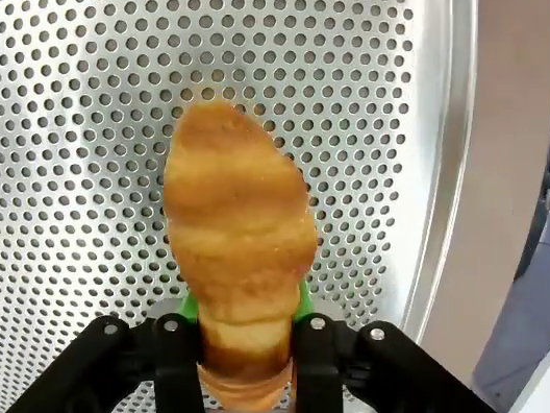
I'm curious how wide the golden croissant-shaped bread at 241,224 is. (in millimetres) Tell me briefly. The golden croissant-shaped bread at 241,224: about 43 mm.
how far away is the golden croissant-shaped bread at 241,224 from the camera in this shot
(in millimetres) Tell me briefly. It's 105 mm away.
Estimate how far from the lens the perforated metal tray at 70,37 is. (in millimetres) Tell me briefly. Maybe 130 mm.
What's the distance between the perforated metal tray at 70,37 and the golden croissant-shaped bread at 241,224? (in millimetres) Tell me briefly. The distance is about 99 mm.
